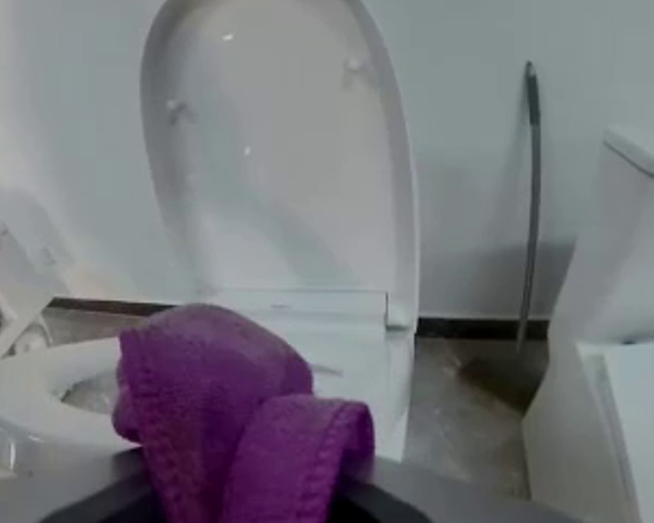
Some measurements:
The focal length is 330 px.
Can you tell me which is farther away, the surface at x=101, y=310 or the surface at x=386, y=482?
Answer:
The surface at x=101, y=310.
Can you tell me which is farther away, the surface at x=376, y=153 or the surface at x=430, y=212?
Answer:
The surface at x=430, y=212.
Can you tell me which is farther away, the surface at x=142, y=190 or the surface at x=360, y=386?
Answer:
The surface at x=142, y=190.
